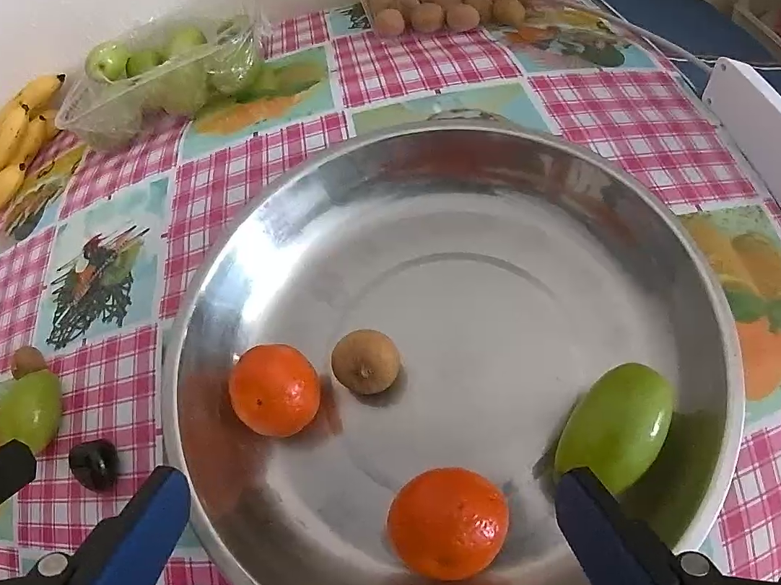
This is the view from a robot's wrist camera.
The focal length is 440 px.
Prompt: Could you tell me the width of the small brown fruit near (365, 358)?
Response: 27 millimetres

Prompt: Which is nearer to us in this shot, the small brown fruit near (365, 358) or the metal bowl near (514, 264)?
Response: the small brown fruit

